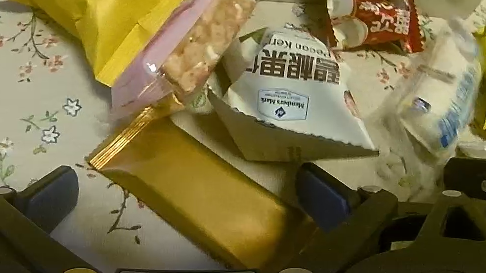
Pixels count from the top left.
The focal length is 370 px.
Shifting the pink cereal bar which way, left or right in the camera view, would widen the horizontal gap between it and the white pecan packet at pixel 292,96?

Left.

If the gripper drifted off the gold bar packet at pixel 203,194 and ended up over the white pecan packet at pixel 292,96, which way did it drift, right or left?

Right.

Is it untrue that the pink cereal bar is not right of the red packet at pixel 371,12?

No.

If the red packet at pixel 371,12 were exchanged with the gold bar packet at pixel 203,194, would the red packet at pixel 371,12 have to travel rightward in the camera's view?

No.

